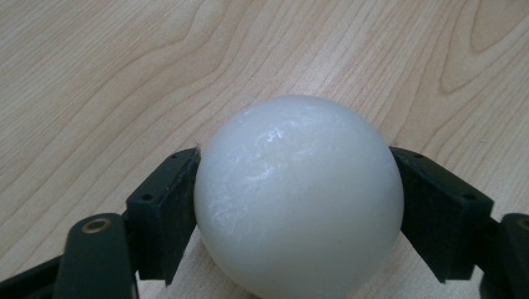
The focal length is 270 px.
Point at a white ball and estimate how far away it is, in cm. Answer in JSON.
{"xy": [300, 202], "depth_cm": 7.0}
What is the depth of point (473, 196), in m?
0.066
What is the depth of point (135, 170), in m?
0.117
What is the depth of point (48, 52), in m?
0.134
